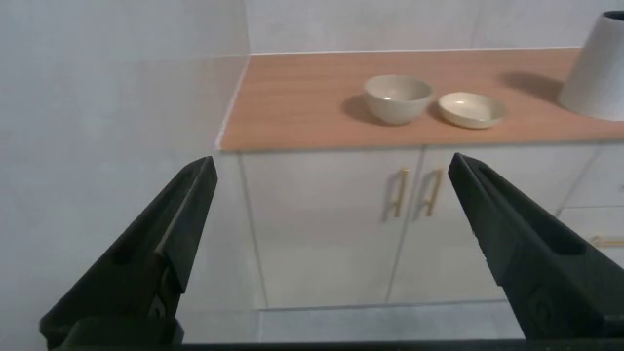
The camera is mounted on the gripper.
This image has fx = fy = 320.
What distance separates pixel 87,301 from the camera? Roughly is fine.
I'd say 7 cm.

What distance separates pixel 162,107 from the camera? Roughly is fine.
I'd say 39 cm.

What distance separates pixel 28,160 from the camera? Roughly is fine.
I'd say 20 cm.

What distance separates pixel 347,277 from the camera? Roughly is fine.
I'd say 93 cm.

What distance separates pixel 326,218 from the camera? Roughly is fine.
I'd say 77 cm.

